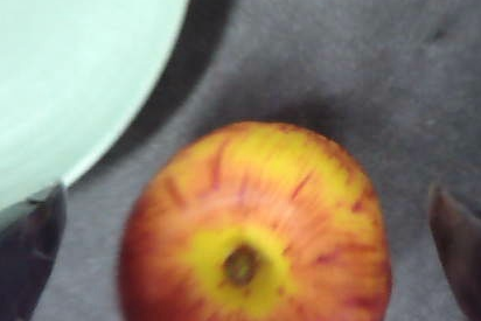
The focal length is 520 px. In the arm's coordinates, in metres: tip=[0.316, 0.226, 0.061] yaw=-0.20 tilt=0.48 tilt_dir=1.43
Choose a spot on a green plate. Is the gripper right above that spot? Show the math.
Green plate: pixel (9, 16)
Spot straight below the gripper: (250, 198)
Gap right in the picture: about -0.087 m
Gap up in the picture: about 0.059 m
Picture right, in the arm's axes = (cos(yaw), sin(yaw)) = (cos(-0.20), sin(-0.20)) = (0.980, -0.199)
Picture up, in the arm's axes = (-sin(yaw), cos(yaw)) = (0.199, 0.980)
Move = gap right * picture right + gap up * picture up = -0.087 * (0.980, -0.199) + 0.059 * (0.199, 0.980) = (-0.074, 0.075) m
New position = tip + move = (0.316, 0.226) + (-0.074, 0.075) = (0.242, 0.301) m
Length of the move = sqrt((-0.074)^2 + 0.075^2) = 0.105 m
Lined up (within 0.02 m)? 0.105 >= 0.02, so no
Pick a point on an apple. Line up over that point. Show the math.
Apple: pixel (259, 244)
Spot straight below the gripper: (250, 198)
Gap right in the picture: about 0.003 m
Gap up in the picture: about -0.010 m
Picture right, in the arm's axes = (cos(yaw), sin(yaw)) = (cos(-0.20), sin(-0.20)) = (0.980, -0.199)
Picture up, in the arm's axes = (-sin(yaw), cos(yaw)) = (0.199, 0.980)
Move = gap right * picture right + gap up * picture up = 0.003 * (0.980, -0.199) + (-0.010) * (0.199, 0.980) = (0.001, -0.010) m
New position = tip + move = (0.316, 0.226) + (0.001, -0.010) = (0.317, 0.216) m
Length of the move = sqrt(0.001^2 + (-0.010)^2) = 0.010 m
Lined up before moving (within 0.02 m)? 0.010 < 0.02, so yes
